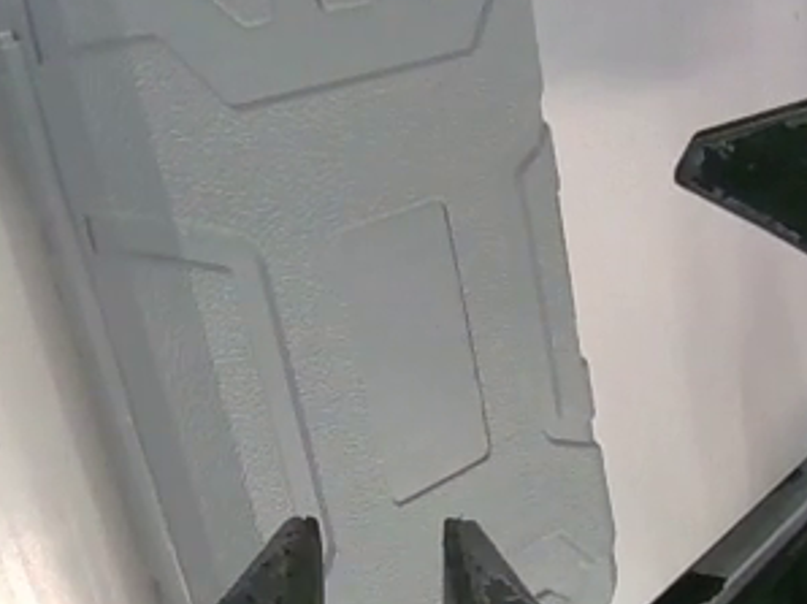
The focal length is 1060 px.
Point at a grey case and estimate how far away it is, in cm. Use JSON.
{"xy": [288, 153], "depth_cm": 21.2}
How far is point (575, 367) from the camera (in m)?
0.273
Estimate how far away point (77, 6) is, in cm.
18.6
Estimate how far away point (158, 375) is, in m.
0.209
